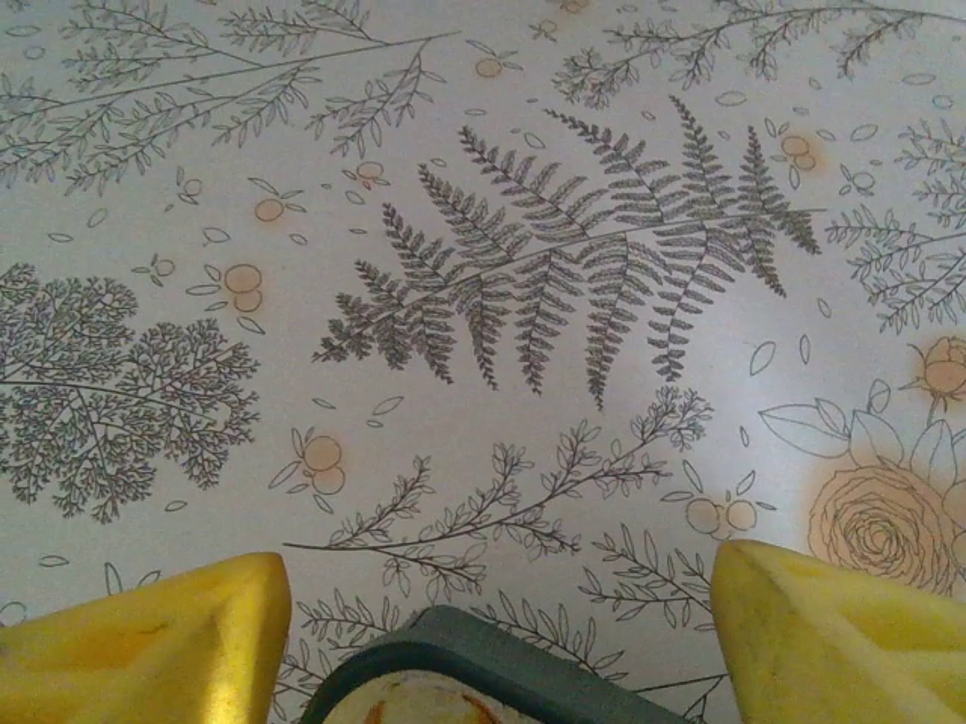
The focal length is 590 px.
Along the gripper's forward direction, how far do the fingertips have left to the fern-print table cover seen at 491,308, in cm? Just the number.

9.6

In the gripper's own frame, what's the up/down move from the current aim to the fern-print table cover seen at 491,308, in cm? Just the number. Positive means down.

-1.0

